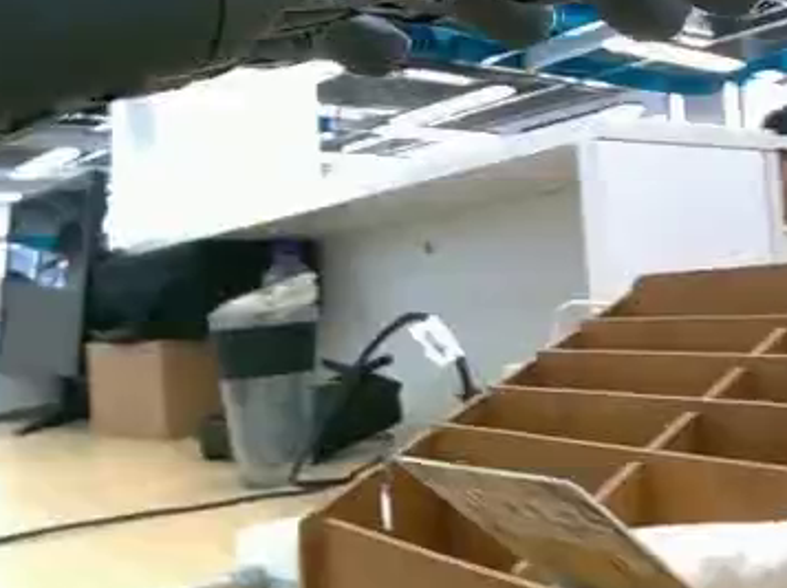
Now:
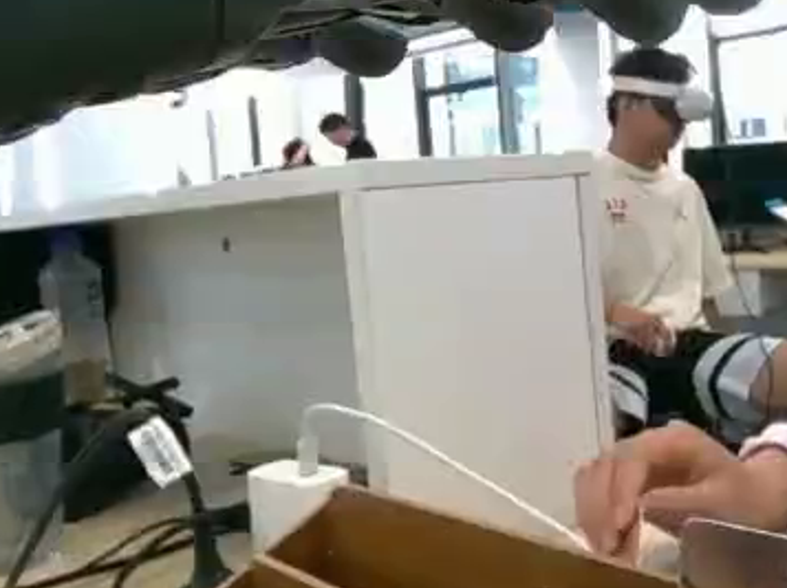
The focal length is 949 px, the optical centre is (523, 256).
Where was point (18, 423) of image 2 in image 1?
[287, 360]
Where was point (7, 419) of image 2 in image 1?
[280, 355]
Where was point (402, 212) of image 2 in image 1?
[631, 164]
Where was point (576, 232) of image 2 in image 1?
[765, 208]
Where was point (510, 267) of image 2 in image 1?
[713, 222]
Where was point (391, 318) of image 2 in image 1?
[620, 249]
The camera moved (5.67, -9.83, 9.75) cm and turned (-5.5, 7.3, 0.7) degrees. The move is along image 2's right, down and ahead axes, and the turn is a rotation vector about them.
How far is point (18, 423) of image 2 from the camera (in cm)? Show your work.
In image 1: (287, 360)
Lens distortion: small
Corrected for the turn = (287, 360) rotated by (5.5, -7.3, -0.7) degrees = (156, 274)
Disparity in y = 274 - 423 = -149 px
Pixels from centre = 274 - 256 = 18 px
Depth = (focal length * move down - pixels from centre * move ahead) / disparity = (949 * (-9.83) - 18 * 9.75) / (-149) = (-9328.67 - 175.5) / (-149) = -9504.17 / (-149) = 63.8 cm
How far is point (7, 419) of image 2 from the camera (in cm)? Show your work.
In image 1: (280, 355)
Lens distortion: small
Corrected for the turn = (280, 355) rotated by (5.5, -7.3, -0.7) degrees = (149, 269)
Disparity in y = 269 - 419 = -150 px
Pixels from centre = 269 - 256 = 13 px
Depth = (focal length * move down - pixels from centre * move ahead) / disparity = (949 * (-9.83) - 13 * 9.75) / (-150) = (-9328.67 - 126.75) / (-150) = -9455.42 / (-150) = 63.0 cm
